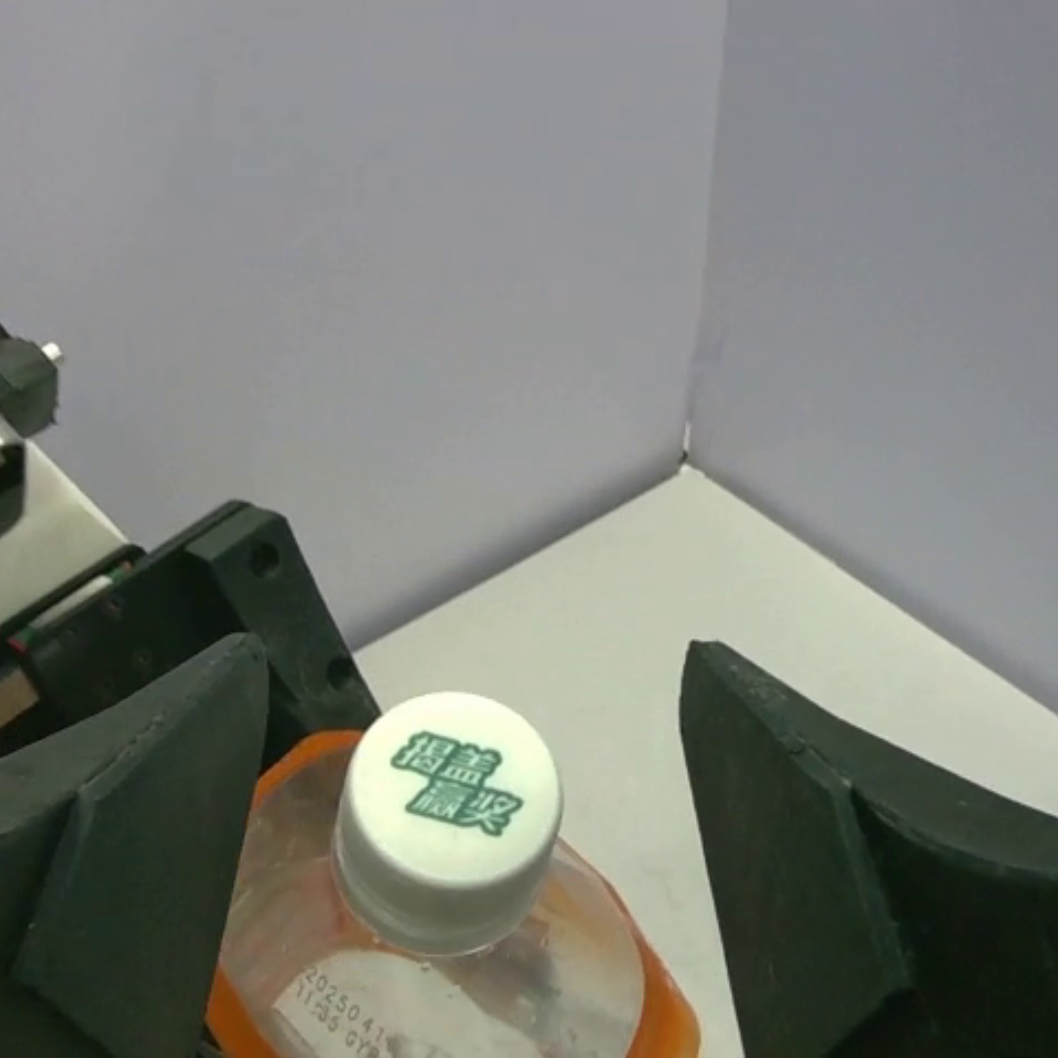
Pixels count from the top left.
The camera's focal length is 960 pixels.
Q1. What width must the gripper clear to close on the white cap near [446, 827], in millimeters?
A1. Maybe 29 mm.

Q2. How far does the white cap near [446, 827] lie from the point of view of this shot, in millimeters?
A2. About 125 mm.

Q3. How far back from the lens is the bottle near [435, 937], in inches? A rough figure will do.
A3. It's about 5 in away.

